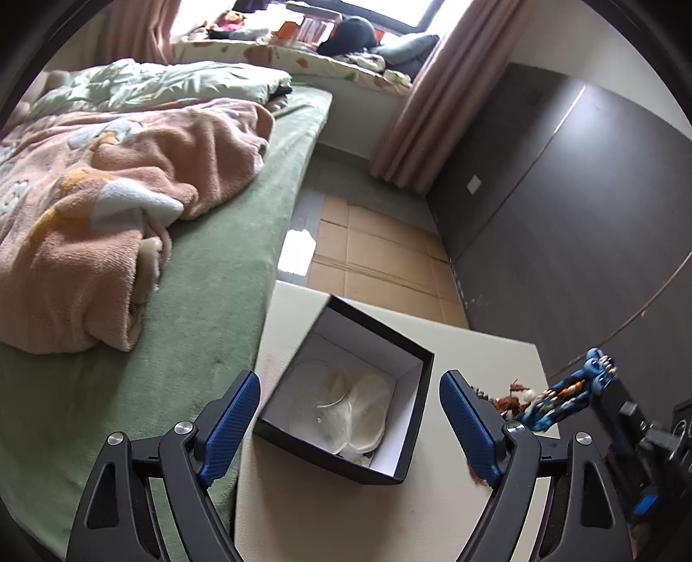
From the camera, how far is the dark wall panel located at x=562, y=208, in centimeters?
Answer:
65.2
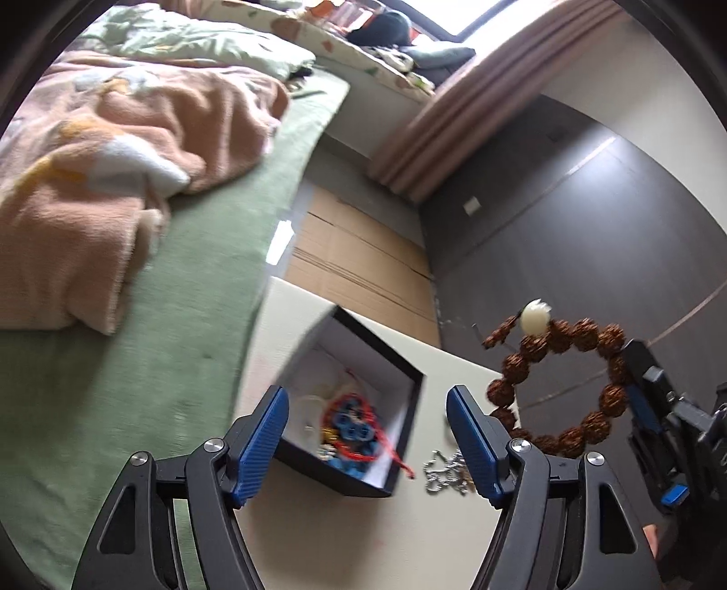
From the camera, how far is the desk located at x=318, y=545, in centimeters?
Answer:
16.2
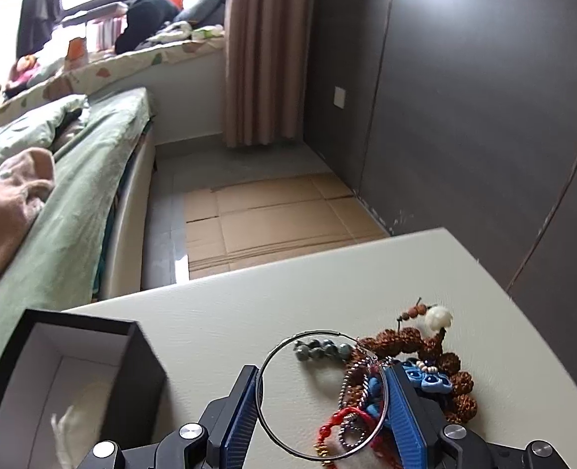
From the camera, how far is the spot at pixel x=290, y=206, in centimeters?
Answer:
117.9
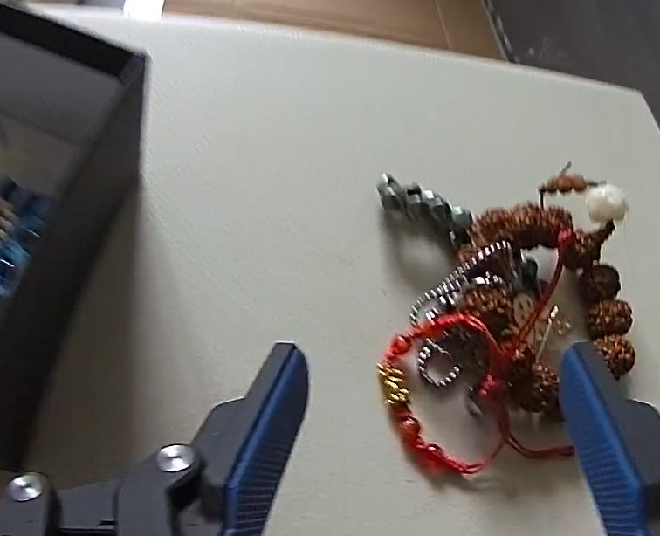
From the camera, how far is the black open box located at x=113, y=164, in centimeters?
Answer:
14.7
